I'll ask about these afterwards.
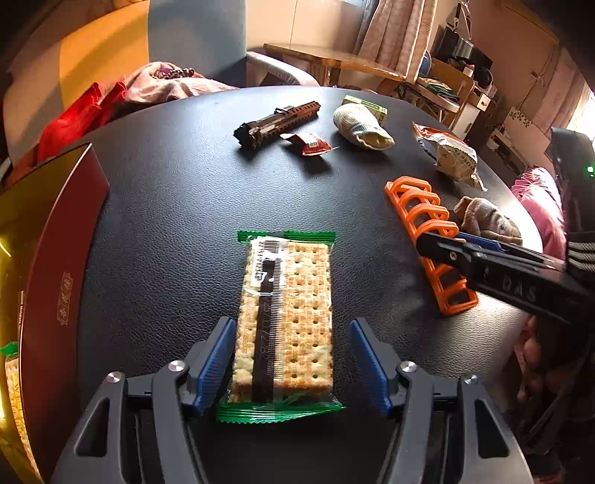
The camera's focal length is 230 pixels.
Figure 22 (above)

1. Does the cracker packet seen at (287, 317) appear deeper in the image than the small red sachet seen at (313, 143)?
No.
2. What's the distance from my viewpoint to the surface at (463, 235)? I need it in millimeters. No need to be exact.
165
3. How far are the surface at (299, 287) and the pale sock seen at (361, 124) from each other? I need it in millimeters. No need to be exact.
213
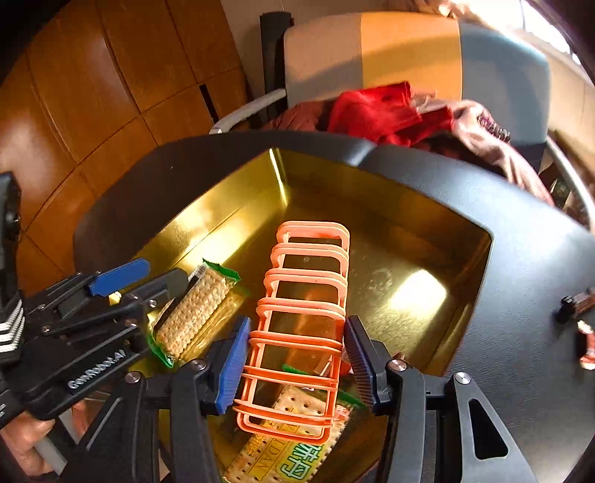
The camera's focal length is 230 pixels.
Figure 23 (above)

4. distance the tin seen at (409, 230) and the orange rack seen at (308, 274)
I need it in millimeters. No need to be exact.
146
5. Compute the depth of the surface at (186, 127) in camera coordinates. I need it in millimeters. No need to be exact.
982
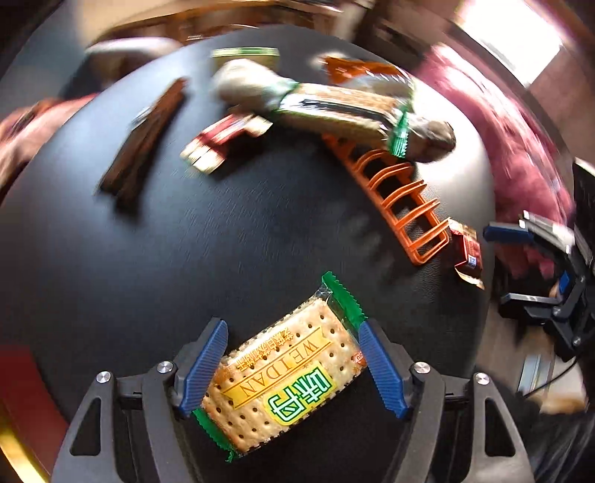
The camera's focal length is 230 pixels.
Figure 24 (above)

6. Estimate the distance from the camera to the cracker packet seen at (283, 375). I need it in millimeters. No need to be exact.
100
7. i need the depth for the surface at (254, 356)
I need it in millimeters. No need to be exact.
102
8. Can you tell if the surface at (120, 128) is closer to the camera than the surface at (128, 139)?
No.
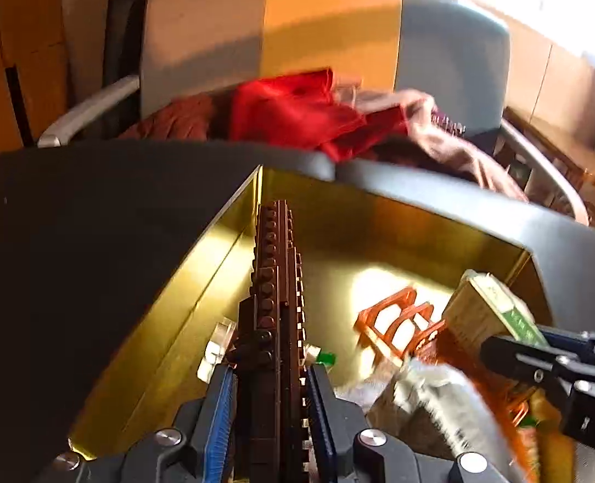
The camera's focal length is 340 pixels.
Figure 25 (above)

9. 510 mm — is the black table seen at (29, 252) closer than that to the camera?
Yes.
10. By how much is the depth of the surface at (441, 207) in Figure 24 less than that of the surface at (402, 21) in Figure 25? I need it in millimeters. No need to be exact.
591
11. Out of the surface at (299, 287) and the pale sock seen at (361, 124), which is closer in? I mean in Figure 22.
surface at (299, 287)
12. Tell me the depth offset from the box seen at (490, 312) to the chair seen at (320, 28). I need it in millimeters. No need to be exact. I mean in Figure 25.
660
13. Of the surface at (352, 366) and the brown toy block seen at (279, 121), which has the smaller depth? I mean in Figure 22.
surface at (352, 366)
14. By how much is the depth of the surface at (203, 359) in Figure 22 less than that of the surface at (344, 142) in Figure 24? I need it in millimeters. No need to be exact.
94
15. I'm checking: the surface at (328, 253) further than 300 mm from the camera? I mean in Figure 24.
No.
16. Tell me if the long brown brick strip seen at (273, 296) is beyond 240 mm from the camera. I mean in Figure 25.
No.
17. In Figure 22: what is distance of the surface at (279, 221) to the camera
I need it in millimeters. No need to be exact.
173
